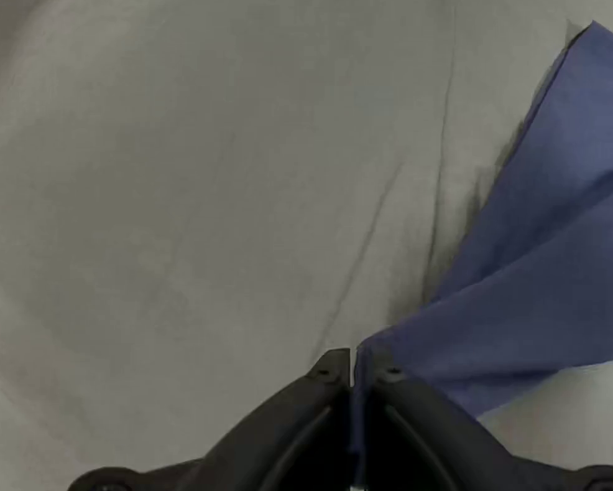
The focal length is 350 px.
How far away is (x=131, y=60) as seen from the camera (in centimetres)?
18.7

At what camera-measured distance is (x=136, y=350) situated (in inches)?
5.68

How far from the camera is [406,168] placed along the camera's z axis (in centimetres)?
17.7

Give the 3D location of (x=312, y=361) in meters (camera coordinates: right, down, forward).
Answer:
(0.002, 0.050, 0.148)

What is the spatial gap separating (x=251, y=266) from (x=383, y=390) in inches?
3.56

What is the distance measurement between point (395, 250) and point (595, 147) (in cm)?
17.1

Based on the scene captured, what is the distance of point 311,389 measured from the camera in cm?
8.8

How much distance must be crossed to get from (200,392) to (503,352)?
0.140 meters

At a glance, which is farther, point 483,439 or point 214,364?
point 214,364

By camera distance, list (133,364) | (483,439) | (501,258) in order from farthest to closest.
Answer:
(501,258) → (133,364) → (483,439)

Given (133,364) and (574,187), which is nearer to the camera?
(133,364)

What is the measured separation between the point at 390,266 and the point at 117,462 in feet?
0.515

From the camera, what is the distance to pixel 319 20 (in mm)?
205

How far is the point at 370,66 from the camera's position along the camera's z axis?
195 millimetres

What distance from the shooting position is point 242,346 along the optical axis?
0.485ft

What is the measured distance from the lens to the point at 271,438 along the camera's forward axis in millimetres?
69

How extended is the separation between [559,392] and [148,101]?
281 millimetres

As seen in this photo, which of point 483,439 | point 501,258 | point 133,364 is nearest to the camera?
point 483,439

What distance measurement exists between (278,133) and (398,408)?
0.475ft

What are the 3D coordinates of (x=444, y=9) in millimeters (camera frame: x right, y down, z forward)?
(105, -185, 221)

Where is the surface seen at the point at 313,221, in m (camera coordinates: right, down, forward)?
(0.003, -0.011, 0.166)

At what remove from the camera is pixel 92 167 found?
166mm
